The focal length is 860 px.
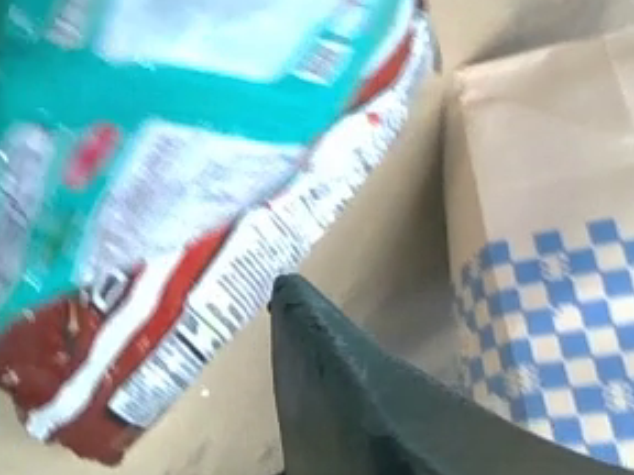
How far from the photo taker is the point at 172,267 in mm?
304

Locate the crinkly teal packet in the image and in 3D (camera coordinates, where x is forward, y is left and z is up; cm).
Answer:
(190, 31), at (17.9, 2.7, 4.4)

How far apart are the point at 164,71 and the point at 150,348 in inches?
6.02

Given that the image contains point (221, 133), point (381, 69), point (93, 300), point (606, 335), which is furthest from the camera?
point (606, 335)

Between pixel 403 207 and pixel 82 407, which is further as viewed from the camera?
pixel 403 207

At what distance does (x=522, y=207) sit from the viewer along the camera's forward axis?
43.5cm

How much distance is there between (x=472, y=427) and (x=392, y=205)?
15.77 inches

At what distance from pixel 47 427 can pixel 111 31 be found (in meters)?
0.164

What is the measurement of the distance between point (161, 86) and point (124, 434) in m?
0.183

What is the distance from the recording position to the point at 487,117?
1.508 ft

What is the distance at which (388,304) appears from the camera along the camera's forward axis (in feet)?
1.797

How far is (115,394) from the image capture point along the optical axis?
1.012 feet

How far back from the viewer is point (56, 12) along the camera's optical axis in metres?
0.157

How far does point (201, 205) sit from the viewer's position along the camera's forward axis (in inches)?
9.34

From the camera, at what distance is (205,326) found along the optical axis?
0.336m

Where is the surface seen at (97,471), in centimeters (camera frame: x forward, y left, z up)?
(40.2, 10.3, -11.0)

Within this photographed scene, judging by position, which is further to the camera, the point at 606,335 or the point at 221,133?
the point at 606,335

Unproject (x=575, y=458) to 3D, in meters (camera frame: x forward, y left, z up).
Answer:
(0.080, -0.022, -0.019)
